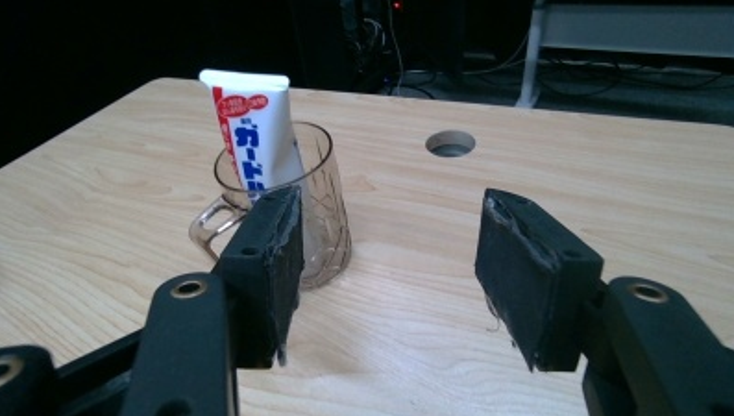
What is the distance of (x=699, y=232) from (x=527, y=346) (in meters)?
0.290

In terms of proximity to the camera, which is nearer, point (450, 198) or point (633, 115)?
point (450, 198)

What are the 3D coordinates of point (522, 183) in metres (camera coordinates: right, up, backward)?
(0.134, 0.021, -0.350)

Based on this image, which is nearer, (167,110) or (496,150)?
(496,150)

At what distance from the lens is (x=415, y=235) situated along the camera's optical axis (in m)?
0.323

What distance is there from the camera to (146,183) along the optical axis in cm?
43.7

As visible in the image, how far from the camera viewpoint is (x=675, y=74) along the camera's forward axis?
1.671m

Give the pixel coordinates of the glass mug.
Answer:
[313, 219]

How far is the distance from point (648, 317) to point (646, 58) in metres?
2.090

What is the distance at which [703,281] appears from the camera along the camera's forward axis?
25.8cm

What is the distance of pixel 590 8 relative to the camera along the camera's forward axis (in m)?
1.340

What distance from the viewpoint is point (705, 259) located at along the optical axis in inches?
10.62

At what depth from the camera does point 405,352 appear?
0.251m

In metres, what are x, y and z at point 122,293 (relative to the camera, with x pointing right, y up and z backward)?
(-0.198, -0.069, -0.320)

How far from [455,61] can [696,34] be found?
74.6cm

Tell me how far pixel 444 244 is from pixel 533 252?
23.5cm

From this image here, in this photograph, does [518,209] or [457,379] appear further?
[457,379]

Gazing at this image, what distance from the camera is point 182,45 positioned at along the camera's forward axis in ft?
3.946
